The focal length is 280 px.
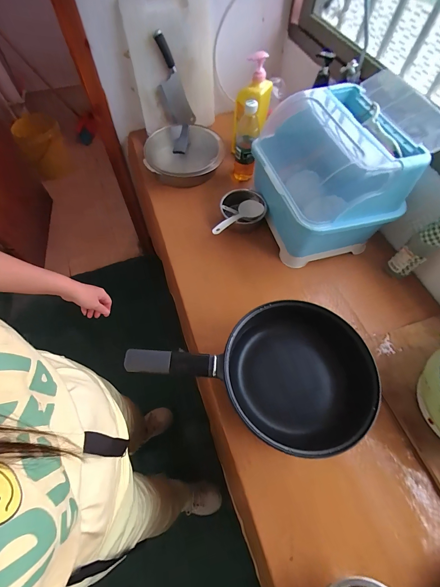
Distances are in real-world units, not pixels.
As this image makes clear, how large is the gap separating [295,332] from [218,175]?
0.568 metres

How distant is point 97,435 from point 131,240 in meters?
1.511

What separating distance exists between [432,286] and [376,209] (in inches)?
10.38

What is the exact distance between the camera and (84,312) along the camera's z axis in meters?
0.630

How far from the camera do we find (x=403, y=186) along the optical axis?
58.7 centimetres

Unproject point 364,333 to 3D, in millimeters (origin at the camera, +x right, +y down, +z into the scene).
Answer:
(343, 94, 689)

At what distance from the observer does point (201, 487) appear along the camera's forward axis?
3.593 feet

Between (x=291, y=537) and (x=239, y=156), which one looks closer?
(x=291, y=537)

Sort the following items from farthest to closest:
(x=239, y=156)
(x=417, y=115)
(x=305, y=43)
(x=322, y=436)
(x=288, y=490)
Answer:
(x=305, y=43) → (x=239, y=156) → (x=417, y=115) → (x=288, y=490) → (x=322, y=436)

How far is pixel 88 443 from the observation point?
13.07 inches

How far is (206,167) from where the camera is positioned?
2.756 feet

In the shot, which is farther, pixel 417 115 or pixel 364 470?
pixel 417 115

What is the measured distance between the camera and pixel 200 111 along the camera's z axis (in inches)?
38.89

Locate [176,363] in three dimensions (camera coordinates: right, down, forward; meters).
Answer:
(-0.083, 0.128, 0.512)

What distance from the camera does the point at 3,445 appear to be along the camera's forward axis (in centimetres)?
18.8

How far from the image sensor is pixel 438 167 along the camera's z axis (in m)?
0.864

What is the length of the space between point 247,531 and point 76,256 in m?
1.637

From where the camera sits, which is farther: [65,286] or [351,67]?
[351,67]

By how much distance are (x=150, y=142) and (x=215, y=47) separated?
0.344m

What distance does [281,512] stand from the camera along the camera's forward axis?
532 mm

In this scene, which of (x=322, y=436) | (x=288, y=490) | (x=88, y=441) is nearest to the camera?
(x=88, y=441)

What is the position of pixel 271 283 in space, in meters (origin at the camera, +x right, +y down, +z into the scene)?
(0.142, -0.032, 0.790)

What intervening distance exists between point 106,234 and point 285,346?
1557 mm
